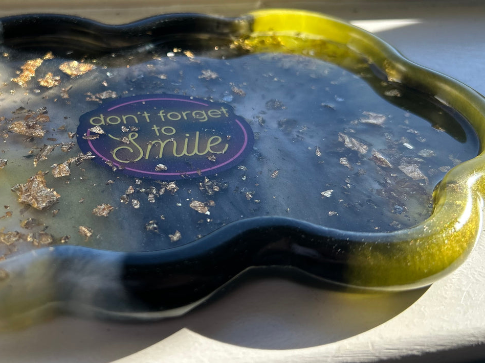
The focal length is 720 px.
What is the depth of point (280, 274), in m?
0.169
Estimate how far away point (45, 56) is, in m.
0.234
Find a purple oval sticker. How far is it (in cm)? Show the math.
Position in the image: (165, 136)
Edge pixels: (78, 132), (250, 139)
Size in pixels = sqrt((250 - 78)**2 + (139 - 132)**2) = 172 px
Physical size ~ 4.9 cm
Depth = focal length * physical size / size in pixels = 720 * 4.9 / 172 = 20.5 cm
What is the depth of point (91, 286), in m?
0.154
